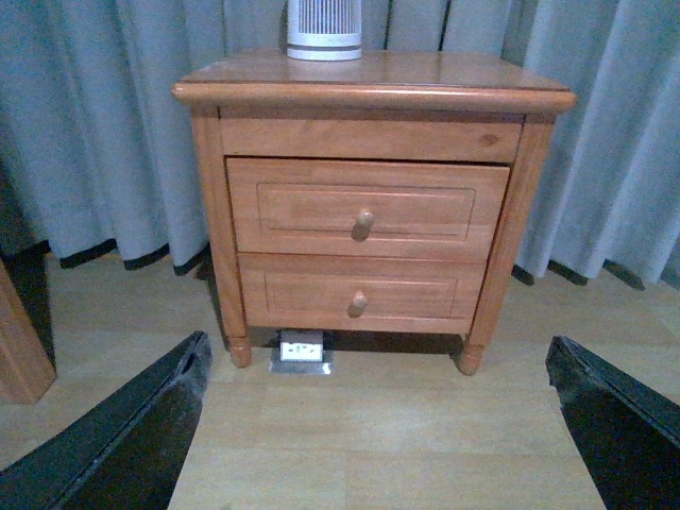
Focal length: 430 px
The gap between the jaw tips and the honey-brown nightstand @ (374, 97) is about 41.6 cm.
